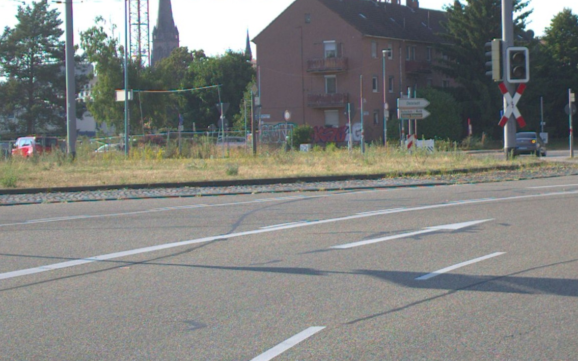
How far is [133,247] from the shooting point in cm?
2036

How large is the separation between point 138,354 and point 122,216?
14382mm

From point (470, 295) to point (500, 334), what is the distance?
102 inches

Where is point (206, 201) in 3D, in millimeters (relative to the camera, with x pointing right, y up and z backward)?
(-1389, -354, -29460)

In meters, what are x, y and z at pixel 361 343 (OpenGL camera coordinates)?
(0.50, -1.11, -11.93)

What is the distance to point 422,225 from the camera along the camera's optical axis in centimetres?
2333

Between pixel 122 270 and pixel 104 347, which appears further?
pixel 122 270

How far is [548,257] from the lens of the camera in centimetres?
1864

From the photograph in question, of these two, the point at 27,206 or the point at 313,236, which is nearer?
the point at 313,236

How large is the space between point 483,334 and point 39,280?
18.8 feet

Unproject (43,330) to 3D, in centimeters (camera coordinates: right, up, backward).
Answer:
(-181, -110, -1291)

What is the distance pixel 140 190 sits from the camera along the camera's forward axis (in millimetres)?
32020

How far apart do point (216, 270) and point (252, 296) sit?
2.54 m

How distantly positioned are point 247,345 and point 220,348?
0.59 ft

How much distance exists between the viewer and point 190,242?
69.2 ft

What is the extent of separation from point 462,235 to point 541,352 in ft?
34.1

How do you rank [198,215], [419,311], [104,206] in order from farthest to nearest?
[104,206] → [198,215] → [419,311]

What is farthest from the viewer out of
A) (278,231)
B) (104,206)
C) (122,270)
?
(104,206)

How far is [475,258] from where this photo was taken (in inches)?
737

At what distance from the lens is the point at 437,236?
70.2ft

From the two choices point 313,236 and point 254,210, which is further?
point 254,210

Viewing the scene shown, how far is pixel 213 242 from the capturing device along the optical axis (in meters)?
21.2

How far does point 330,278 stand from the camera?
16629 millimetres
